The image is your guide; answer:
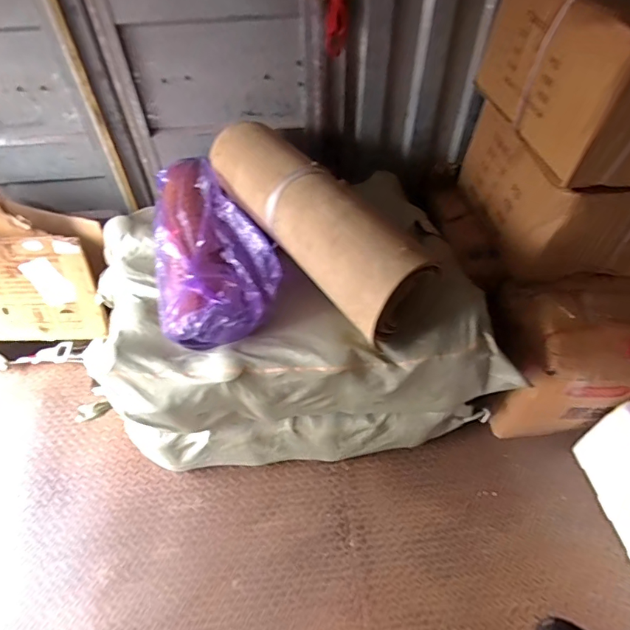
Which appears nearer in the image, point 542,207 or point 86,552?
point 542,207

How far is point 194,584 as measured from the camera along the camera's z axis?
128.4 cm

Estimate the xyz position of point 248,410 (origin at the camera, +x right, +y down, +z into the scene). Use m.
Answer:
(-0.179, 0.259, 1.196)

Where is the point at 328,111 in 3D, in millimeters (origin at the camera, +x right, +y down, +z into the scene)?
(44, -658, 1421)

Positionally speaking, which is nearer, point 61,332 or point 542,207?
point 542,207

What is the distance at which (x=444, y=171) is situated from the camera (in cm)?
158.0

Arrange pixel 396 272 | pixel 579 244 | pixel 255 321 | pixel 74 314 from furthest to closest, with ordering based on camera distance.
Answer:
pixel 74 314 > pixel 579 244 > pixel 255 321 > pixel 396 272

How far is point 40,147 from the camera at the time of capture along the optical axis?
136.1cm

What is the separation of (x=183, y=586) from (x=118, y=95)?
4.729 ft

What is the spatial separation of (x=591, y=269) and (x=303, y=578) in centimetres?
123.2

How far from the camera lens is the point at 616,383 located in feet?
3.944

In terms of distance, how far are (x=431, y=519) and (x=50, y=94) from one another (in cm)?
171.1

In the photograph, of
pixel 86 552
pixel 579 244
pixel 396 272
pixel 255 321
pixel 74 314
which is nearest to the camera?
pixel 396 272

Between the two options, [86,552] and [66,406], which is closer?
[86,552]

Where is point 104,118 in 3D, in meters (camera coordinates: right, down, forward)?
(-0.632, -0.590, 1.321)

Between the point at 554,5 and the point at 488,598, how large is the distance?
1.524 m

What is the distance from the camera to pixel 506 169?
49.00 inches

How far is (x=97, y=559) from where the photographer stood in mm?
1312

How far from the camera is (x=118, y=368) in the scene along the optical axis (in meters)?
1.076

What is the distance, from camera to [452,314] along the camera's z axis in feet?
3.803

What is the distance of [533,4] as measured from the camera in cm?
102.6

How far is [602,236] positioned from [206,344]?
107.7 cm

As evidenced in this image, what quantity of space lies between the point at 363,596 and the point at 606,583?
2.256 feet
